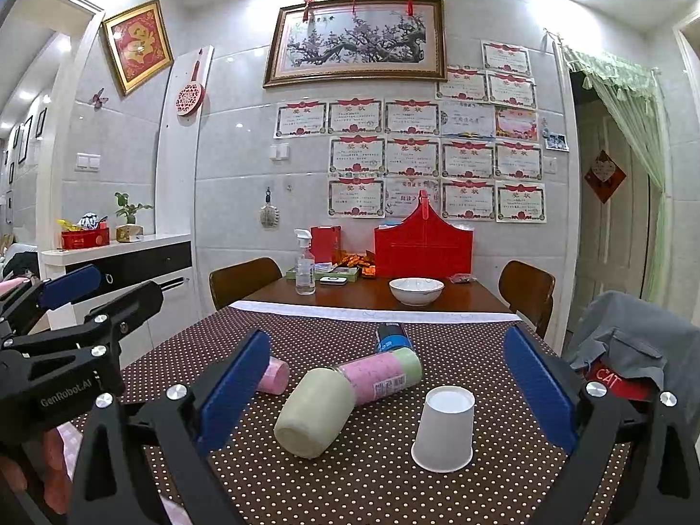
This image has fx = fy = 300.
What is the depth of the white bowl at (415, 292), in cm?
89.4
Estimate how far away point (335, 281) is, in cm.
112.4
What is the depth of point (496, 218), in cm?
140.8
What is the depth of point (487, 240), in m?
1.42
